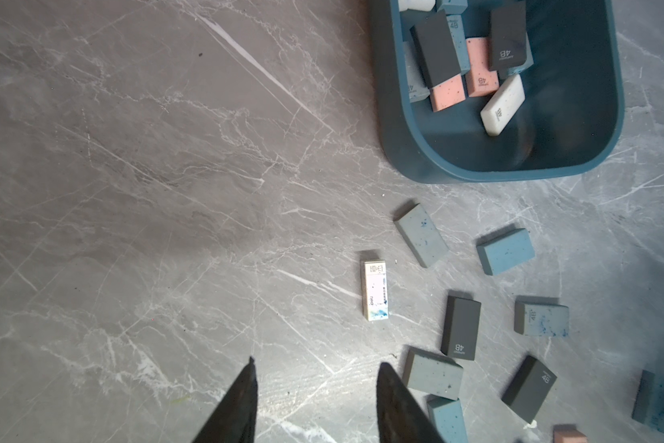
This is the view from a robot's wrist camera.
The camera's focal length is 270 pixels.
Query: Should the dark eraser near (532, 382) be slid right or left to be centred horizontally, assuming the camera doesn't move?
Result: left
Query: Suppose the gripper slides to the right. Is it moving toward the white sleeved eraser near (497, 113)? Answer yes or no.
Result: Yes.
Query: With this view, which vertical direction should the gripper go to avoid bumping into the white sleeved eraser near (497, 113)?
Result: down
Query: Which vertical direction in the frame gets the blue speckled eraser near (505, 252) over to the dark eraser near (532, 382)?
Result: down
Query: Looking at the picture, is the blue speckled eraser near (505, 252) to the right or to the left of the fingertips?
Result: right
